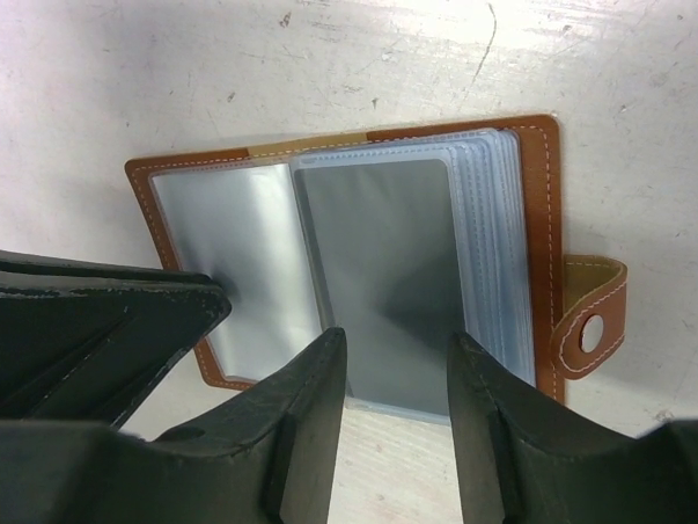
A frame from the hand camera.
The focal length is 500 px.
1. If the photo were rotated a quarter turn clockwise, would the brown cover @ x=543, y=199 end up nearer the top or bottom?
bottom
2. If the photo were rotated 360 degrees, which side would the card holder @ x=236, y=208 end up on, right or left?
left
